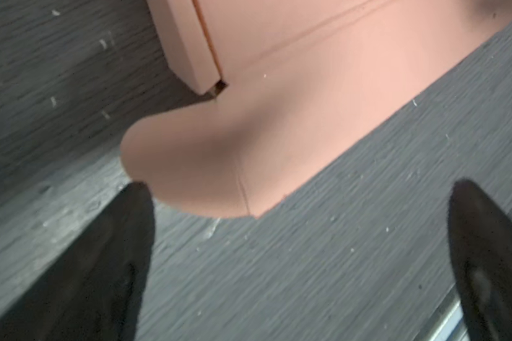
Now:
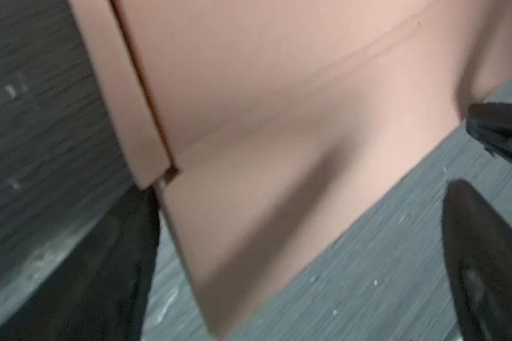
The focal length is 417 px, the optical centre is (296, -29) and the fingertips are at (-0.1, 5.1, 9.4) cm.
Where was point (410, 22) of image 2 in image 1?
out of view
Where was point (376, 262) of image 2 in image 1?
[386, 211]
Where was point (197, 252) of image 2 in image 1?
[240, 145]
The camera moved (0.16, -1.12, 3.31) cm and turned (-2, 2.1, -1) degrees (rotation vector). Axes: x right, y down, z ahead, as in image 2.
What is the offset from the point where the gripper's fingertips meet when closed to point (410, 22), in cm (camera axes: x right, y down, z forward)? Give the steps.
Match in image 1: out of view, so can't triangulate
Depth by eye: about 12.4 cm
Right of the camera = (x - centre x) * depth / focal length = (410 - 296) * 12.4 / 417 = 3.4 cm
Down from the camera = (y - centre y) * depth / focal length = (22 - (-29)) * 12.4 / 417 = 1.5 cm
Offset = (right, down, depth) - fingertips = (3.4, 1.5, 12.4) - (-0.1, 5.1, 9.4) = (3.5, -3.6, 3.0) cm
Between the fingers? no
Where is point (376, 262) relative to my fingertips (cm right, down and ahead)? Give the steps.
Match in image 1: (386, 211)
Lens distortion: small
Without the rotation = (386, 211) rotated by (2, -2.1, 1) degrees = (365, 192)
Disparity in y = 192 - 262 = -70 px
Pixels from centre = 192 - (-29) = 221 px
Depth = (focal length * move down - pixels from centre * move ahead) / disparity = (417 * (-1.12) - 221 * 3.31) / (-70) = (-467.04 - 731.51) / (-70) = -1198.55 / (-70) = 17.1 cm
Right of the camera: about 3.3 cm
Down from the camera: about 11.2 cm
Offset = (right, down, depth) - fingertips = (3.3, 11.2, 17.1) - (-0.1, 5.1, 9.4) = (3.4, 6.1, 7.7) cm
Between the fingers? no
